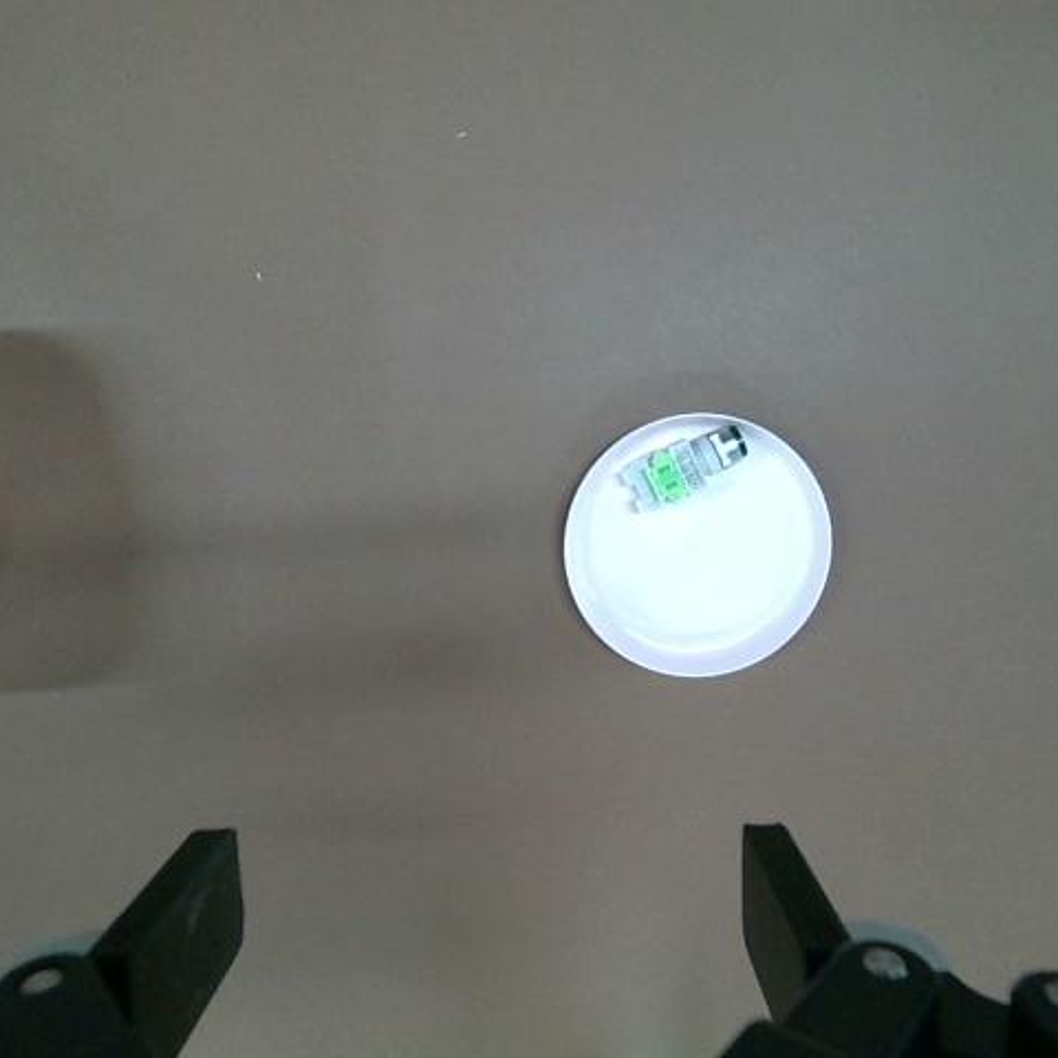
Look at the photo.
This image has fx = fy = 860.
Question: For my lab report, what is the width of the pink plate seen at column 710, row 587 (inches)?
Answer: 7.3 in.

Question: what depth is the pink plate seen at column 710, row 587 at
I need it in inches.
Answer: 23.9 in.

